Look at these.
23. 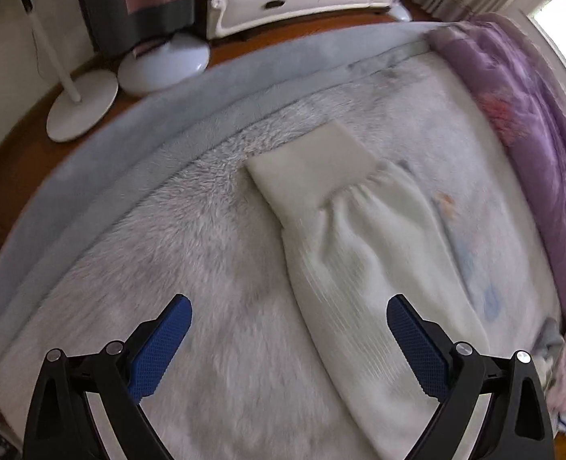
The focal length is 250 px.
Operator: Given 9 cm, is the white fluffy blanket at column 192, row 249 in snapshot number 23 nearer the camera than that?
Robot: No.
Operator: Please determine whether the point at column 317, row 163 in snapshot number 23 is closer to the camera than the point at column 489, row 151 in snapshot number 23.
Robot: Yes.
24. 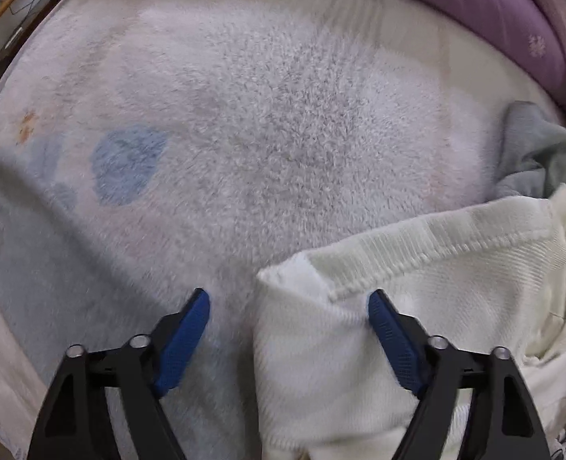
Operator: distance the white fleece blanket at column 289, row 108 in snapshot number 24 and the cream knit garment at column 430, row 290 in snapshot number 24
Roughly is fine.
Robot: ~13 cm.
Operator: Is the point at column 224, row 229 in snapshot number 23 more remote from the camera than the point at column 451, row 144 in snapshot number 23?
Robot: No.
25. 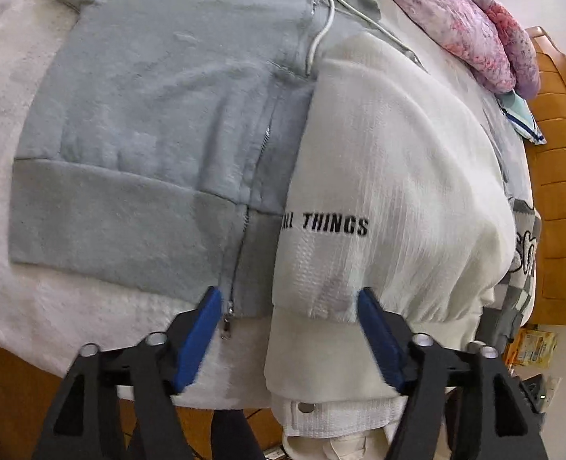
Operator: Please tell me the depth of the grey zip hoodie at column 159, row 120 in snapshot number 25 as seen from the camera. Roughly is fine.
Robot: ~15 cm.
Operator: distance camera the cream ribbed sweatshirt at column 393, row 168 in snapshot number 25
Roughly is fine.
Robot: ~13 cm.
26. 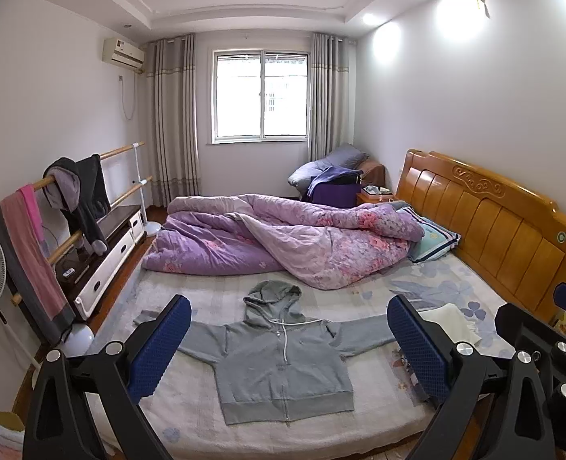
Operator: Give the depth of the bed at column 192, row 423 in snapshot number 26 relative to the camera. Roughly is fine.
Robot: ~55 cm.
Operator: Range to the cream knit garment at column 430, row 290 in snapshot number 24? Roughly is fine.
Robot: ~12 cm.
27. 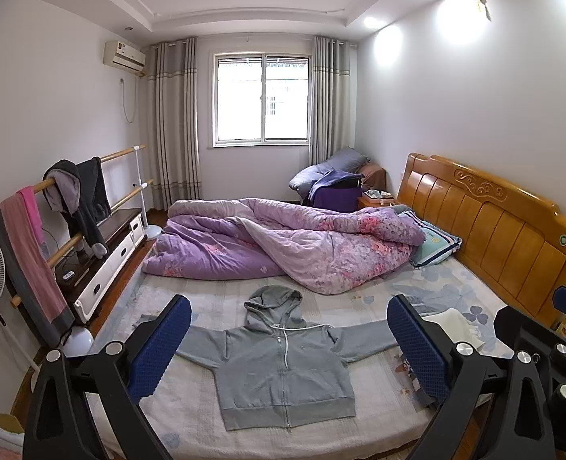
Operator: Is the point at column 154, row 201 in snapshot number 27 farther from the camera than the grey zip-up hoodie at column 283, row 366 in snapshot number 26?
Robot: Yes.
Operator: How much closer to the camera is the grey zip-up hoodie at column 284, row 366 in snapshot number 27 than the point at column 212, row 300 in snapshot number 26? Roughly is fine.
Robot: 30 cm.
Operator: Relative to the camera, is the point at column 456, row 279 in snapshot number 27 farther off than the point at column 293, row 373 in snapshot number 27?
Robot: Yes.
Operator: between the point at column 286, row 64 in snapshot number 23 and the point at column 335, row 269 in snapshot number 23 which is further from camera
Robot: The point at column 286, row 64 in snapshot number 23.
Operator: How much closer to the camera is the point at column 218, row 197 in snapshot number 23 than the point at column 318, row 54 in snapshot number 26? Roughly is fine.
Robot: 280 cm.
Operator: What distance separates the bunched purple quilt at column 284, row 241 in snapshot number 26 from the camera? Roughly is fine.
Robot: ~132 cm.
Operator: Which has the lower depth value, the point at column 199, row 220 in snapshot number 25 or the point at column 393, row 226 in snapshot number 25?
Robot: The point at column 393, row 226 in snapshot number 25.
